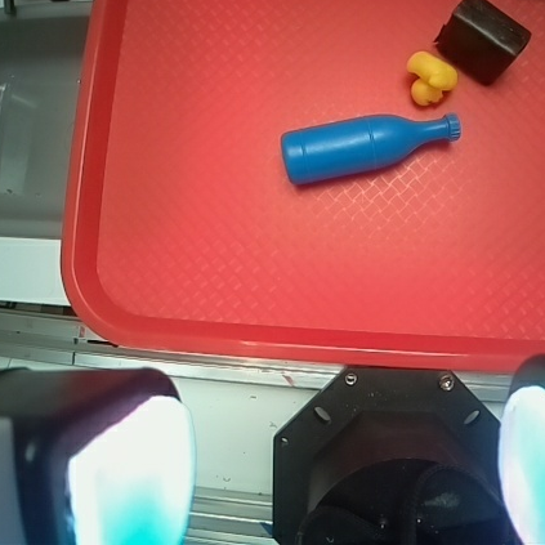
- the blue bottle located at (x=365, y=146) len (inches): 4.9
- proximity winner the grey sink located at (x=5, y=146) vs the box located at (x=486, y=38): box
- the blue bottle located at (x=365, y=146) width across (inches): 1.5
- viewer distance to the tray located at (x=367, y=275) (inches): 12.0
